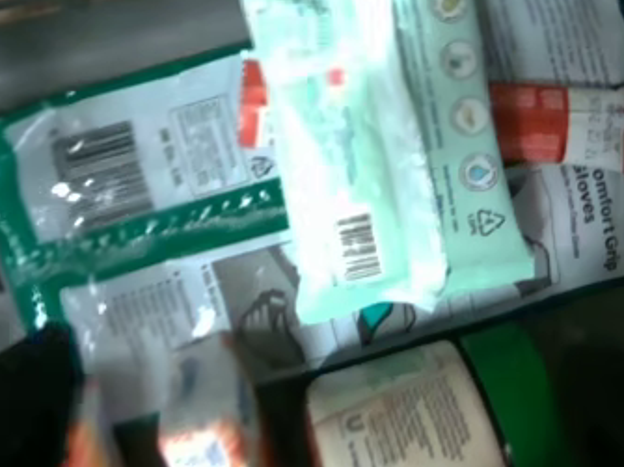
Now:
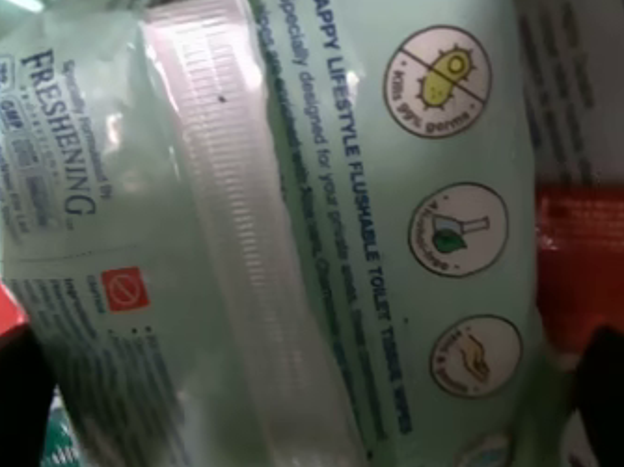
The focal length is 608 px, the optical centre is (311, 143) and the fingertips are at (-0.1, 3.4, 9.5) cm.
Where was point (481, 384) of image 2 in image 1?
[471, 128]
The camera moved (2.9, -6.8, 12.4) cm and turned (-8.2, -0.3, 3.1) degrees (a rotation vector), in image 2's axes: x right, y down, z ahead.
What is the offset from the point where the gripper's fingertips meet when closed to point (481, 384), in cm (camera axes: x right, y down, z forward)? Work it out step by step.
In image 1: (471, 128)
Lens distortion: small
Corrected for the turn = (471, 128) rotated by (8.2, 0.3, -3.1) degrees = (473, 31)
Disparity in y = 31 − 384 = -353 px
Pixels from centre = 31 − 143 = -112 px
Depth = (focal length × move down − pixels from centre × move ahead) ÷ disparity = (608 × (-6.8) − (-112) × 12.4) ÷ (-353) = (-4134.4 − (-1388.8)) ÷ (-353) = -2745.6 ÷ (-353) = 7.8 cm
Right of the camera = (x − centre x) × depth ÷ focal length = (481 − 311) × 7.8 ÷ 608 = 2.2 cm
Down from the camera = (y − centre y) × depth ÷ focal length = (384 − 143) × 7.8 ÷ 608 = 3.1 cm
Offset = (right, down, depth) − fingertips = (2.2, 3.1, 7.8) − (-0.1, 3.4, 9.5) = (2.3, -0.3, -1.7) cm
Between the fingers? maybe
